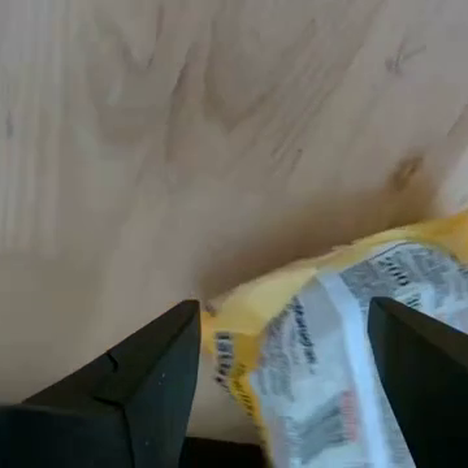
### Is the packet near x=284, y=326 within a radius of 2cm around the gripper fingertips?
no

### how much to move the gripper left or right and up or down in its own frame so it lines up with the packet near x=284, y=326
0.4cm right; 2.3cm down

